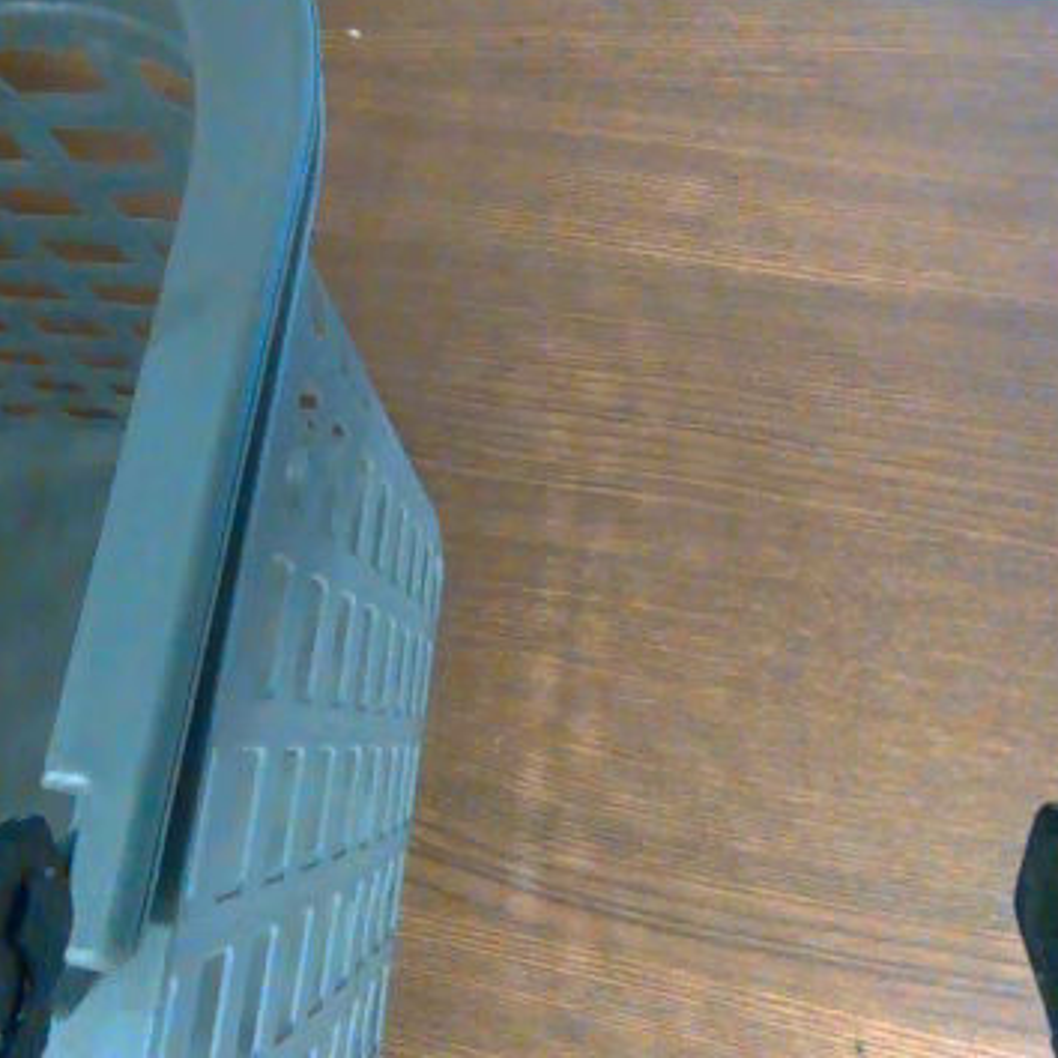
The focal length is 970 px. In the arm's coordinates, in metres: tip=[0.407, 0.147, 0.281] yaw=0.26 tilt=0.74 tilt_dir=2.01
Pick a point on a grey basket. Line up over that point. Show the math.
Grey basket: pixel (216, 431)
Spot straight below the gripper: (671, 810)
Gap right in the picture ≈ -0.042 m
Gap up in the picture ≈ 0.051 m
Picture right, in the arm's axes = (cos(yaw), sin(yaw)) = (cos(0.26), sin(0.26)) = (0.966, 0.257)
Picture up, in the arm's axes = (-sin(yaw), cos(yaw)) = (-0.257, 0.966)
Move = gap right × picture right + gap up × picture up = -0.042 × (0.966, 0.257) + 0.051 × (-0.257, 0.966) = (-0.054, 0.038) m
Target = tip + move = (0.407, 0.147) + (-0.054, 0.038) = (0.353, 0.185) m
Length of the move = √((-0.054)² + 0.038²) = 0.066 m
Lined up before moving (within 0.02 m)? 0.066 ≥ 0.02, so no
